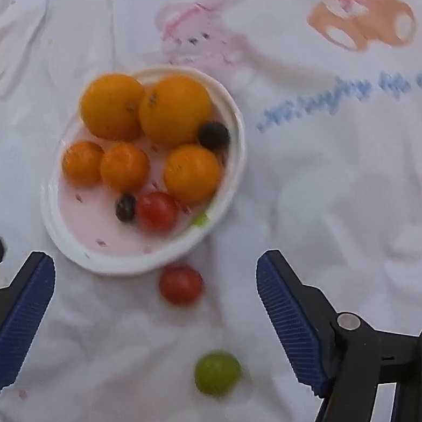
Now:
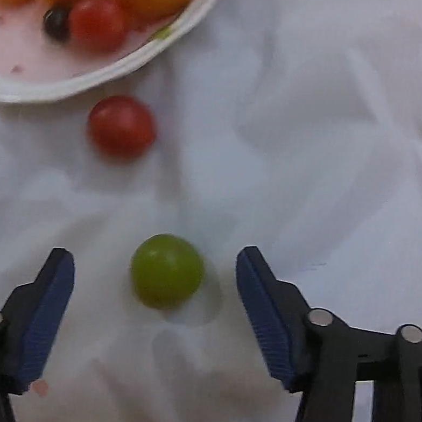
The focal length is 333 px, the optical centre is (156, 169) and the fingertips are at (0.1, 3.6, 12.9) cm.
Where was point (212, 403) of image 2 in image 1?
out of view
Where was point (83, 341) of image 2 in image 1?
[165, 421]
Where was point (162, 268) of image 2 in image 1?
[213, 370]
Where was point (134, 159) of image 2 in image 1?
[190, 305]
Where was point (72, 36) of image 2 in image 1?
[137, 218]
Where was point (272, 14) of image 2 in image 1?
[274, 188]
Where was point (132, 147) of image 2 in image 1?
[189, 299]
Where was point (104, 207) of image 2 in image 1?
[174, 336]
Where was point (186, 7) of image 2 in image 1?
[215, 194]
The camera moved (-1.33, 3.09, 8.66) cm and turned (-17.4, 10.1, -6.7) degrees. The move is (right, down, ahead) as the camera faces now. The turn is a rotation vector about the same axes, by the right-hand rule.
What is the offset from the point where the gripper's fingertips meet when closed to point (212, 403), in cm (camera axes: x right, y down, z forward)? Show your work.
Match in image 1: out of view, so can't triangulate
Depth: about 11.2 cm
Right of the camera: about 2.3 cm
Down from the camera: about 9.7 cm
Offset = (right, down, depth) - fingertips = (2.3, 9.7, 11.2) - (0.1, 3.6, 12.9) = (2.2, 6.1, -1.7) cm
Between the fingers? no
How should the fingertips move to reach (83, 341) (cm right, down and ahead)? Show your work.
Match in image 1: (165, 421)
Lens distortion: too large to triangulate
Depth: about 14.6 cm
Right of the camera: about -3.6 cm
Down from the camera: about 8.5 cm
Offset = (right, down, depth) - fingertips = (-3.6, 8.5, 14.6) - (0.1, 3.6, 12.9) = (-3.7, 4.9, 1.7) cm
Between the fingers? no
